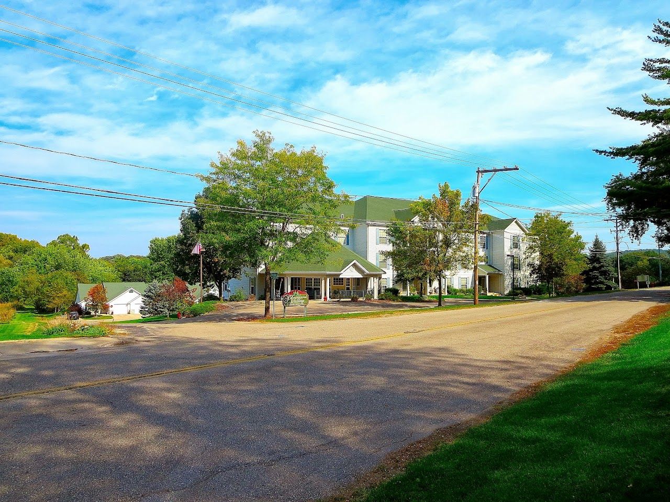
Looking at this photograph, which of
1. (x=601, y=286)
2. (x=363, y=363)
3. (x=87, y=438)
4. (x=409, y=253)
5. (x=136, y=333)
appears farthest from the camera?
(x=601, y=286)

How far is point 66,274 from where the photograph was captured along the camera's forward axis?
60844 mm

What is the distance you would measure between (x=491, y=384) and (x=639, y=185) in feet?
55.7

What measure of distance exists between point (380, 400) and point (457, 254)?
94.1ft

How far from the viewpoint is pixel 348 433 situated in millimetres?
6473

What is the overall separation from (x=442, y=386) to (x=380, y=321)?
526 inches

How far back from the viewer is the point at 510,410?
7.40 metres

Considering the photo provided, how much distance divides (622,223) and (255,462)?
60.3 m

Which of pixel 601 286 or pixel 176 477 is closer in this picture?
pixel 176 477

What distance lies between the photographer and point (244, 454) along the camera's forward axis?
221 inches

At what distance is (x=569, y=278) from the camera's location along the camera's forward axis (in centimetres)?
5462

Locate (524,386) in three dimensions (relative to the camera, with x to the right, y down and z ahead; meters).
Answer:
(3.80, 2.73, 9.40)

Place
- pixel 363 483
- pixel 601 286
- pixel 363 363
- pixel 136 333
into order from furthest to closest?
pixel 601 286
pixel 136 333
pixel 363 363
pixel 363 483

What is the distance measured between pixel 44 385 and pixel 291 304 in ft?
61.3

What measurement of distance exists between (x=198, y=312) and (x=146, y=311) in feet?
27.9

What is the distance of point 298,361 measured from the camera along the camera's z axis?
11.4 metres

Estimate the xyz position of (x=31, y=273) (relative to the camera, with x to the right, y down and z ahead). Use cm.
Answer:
(-3981, 291, 6125)

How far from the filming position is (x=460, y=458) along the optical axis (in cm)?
533

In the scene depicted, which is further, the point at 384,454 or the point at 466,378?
the point at 466,378

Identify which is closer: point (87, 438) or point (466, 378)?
point (87, 438)

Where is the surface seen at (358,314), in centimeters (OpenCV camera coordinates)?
(135, 369, 2714)

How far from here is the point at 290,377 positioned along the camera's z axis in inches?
380

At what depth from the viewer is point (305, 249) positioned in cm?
2581
